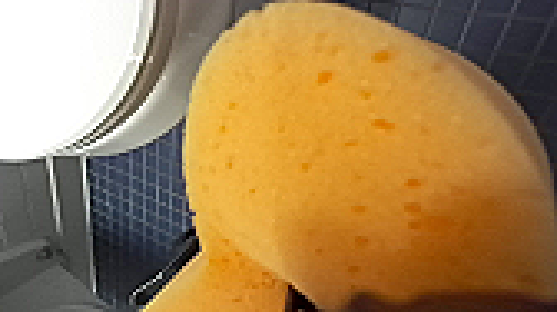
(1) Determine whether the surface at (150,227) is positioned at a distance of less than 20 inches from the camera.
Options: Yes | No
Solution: No
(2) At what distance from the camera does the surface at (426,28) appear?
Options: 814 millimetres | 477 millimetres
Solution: 477 millimetres
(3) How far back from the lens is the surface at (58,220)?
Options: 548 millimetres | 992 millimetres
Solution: 992 millimetres
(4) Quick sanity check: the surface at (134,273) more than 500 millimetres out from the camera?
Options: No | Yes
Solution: Yes
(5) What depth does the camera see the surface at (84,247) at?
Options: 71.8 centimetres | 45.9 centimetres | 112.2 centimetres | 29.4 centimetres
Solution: 112.2 centimetres
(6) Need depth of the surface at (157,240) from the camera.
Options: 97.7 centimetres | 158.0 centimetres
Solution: 97.7 centimetres
